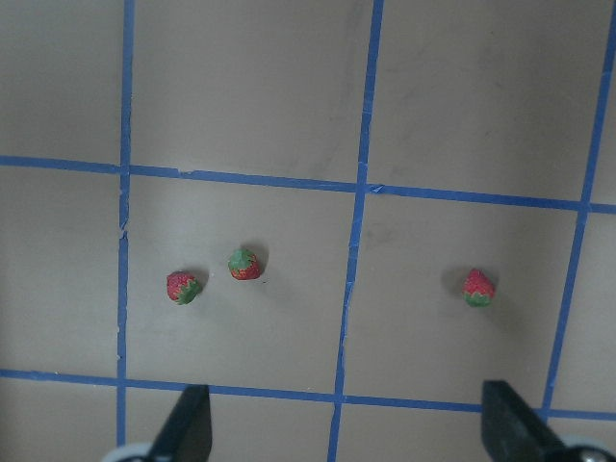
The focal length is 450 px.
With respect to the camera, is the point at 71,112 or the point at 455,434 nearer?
the point at 71,112

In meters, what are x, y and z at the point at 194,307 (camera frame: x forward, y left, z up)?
(0.486, 0.124, -0.082)

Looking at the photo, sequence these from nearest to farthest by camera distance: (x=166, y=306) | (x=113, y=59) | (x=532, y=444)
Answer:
(x=532, y=444) → (x=113, y=59) → (x=166, y=306)

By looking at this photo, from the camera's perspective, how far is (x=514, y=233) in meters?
0.473

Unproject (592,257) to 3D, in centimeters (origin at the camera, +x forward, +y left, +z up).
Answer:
(47.8, -30.3, -2.7)

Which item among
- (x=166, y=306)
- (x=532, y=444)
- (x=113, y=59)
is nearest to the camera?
(x=532, y=444)

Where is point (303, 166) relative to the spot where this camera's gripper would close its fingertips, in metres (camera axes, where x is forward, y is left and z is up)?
(0.299, 0.018, 0.125)

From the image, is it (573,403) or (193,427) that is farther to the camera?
(573,403)

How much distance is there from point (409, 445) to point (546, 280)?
0.242 metres

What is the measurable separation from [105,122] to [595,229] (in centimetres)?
52.0

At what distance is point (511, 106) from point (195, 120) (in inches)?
12.53

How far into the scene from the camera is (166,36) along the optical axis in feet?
1.431

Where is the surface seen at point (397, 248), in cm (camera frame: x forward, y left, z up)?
(47.5, -9.4, -1.7)

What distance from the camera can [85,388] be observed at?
0.501 meters

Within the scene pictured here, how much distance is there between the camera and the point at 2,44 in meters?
0.436

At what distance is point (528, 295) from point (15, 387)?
57.9cm

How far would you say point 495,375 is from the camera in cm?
50.2

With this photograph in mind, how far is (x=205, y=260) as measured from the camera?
1.565ft

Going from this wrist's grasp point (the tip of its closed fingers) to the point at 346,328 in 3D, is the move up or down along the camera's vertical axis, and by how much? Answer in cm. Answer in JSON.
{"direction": "down", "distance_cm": 4.8}

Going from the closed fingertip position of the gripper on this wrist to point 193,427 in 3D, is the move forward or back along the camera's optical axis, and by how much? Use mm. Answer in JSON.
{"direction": "back", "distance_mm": 35}

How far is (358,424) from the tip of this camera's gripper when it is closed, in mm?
389

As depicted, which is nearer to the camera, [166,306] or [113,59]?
[113,59]

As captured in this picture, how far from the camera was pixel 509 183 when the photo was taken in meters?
0.463

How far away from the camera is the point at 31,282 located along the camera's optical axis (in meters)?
0.478

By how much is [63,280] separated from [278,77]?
31.3cm

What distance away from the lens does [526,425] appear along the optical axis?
11.7 centimetres

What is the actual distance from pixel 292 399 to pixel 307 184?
0.243m
